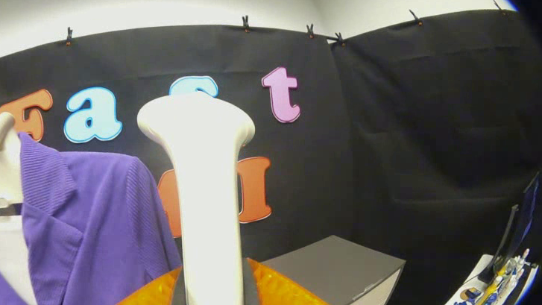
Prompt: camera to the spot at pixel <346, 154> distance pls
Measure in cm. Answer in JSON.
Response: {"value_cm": 128.3}

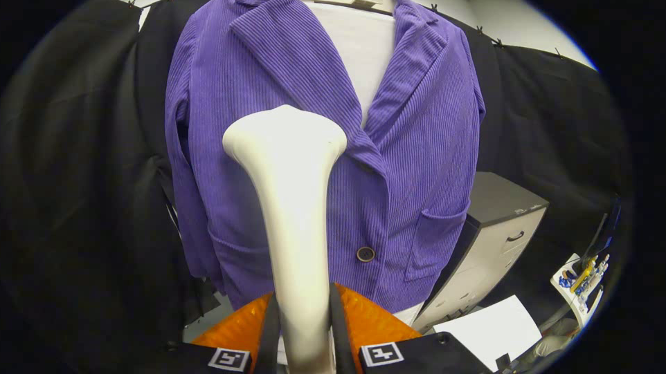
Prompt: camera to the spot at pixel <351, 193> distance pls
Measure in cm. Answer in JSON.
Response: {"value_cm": 26.4}

